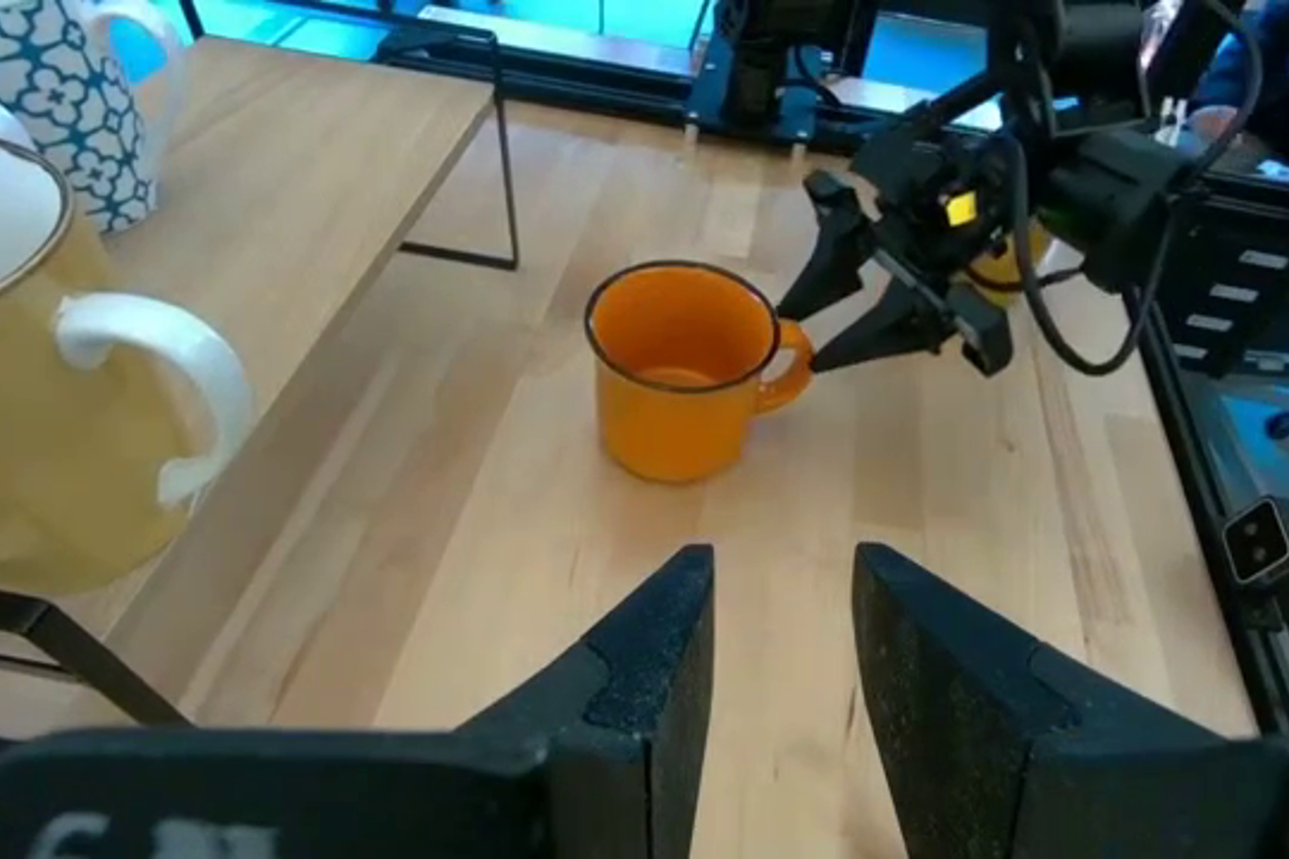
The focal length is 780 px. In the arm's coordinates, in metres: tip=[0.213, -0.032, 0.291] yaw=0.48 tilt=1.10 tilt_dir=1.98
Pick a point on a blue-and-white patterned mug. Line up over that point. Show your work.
Blue-and-white patterned mug: at (25, 48)
Going straight down, the gripper lands: below the image
Gap right in the image ≈ -0.274 m
Gap up in the image ≈ 0.258 m
Image right, in the arm's axes = (cos(yaw), sin(yaw)) = (cos(0.48), sin(0.48)) = (0.887, 0.462)
Image up, in the arm's axes = (-sin(yaw), cos(yaw)) = (-0.462, 0.887)
Move = gap right · image right + gap up · image up = -0.274 · (0.887, 0.462) + 0.258 · (-0.462, 0.887) = (-0.362, 0.102) m
Goal = tip + move = (0.213, -0.032) + (-0.362, 0.102) = (-0.149, 0.070) m
Length of the move = √((-0.362)² + 0.102²) = 0.376 m
Lined up before the move (within 0.02 m)? 0.376 ≥ 0.02, so no
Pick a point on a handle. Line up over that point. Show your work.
Handle: at (106, 320)
Going straight down, the gripper lands: below the image
Gap right in the image ≈ -0.156 m
Gap up in the image ≈ 0.092 m
Image right, in the arm's axes = (cos(yaw), sin(yaw)) = (cos(0.48), sin(0.48)) = (0.887, 0.462)
Image up, in the arm's axes = (-sin(yaw), cos(yaw)) = (-0.462, 0.887)
Move = gap right · image right + gap up · image up = -0.156 · (0.887, 0.462) + 0.092 · (-0.462, 0.887) = (-0.181, 0.010) m
Goal = tip + move = (0.213, -0.032) + (-0.181, 0.010) = (0.032, -0.022) m
Length of the move = √((-0.181)² + 0.010²) = 0.181 m
Lined up before the move (within 0.02 m)? 0.181 ≥ 0.02, so no
